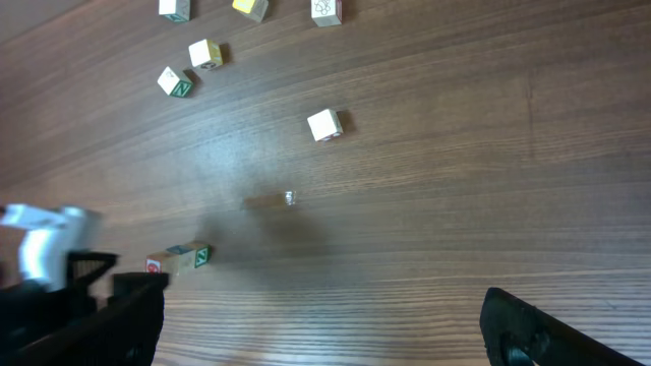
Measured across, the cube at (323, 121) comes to 35 mm.
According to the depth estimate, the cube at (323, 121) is 404 mm from the camera.
